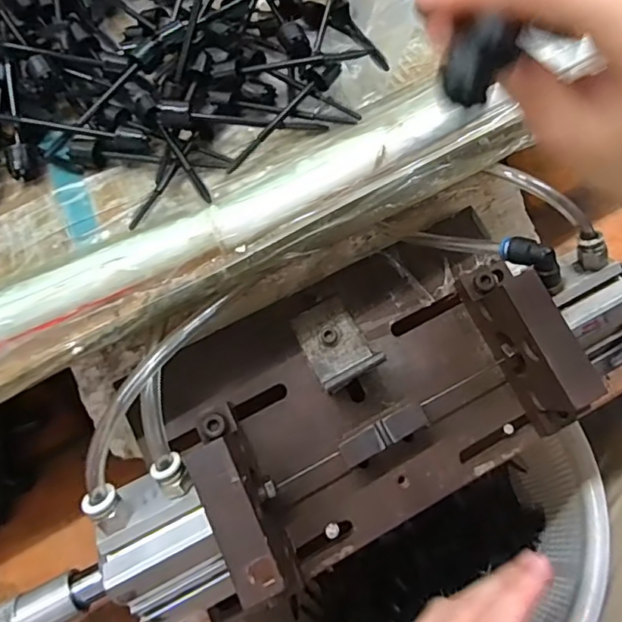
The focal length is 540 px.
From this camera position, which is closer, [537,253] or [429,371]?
[537,253]

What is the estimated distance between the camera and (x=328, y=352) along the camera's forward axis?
0.331m

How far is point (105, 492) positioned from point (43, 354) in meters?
0.068

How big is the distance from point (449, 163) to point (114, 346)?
0.231 m

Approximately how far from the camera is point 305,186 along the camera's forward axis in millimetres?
256

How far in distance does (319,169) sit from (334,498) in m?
0.188

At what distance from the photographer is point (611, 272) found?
28.4 centimetres

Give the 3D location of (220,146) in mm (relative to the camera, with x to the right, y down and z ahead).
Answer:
(-49, -92, 300)

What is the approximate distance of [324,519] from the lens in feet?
1.062

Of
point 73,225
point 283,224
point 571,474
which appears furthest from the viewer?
point 571,474

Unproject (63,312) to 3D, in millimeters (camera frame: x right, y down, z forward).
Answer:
(-109, -1, 254)

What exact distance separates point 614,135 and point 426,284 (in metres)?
0.183

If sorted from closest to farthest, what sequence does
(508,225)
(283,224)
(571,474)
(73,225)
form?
(283,224) < (73,225) < (508,225) < (571,474)

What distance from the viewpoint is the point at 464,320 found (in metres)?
0.336

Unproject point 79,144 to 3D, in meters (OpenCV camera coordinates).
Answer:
(-0.122, -0.089, 0.293)

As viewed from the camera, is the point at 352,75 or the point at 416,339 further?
the point at 416,339

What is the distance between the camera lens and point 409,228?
360 mm

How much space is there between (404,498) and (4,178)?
0.935 ft

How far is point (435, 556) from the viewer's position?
53.2 cm

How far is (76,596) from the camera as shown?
28.4 cm

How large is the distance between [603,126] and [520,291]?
11.6cm

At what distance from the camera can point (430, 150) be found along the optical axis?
0.878 ft

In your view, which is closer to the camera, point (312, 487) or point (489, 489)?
point (312, 487)
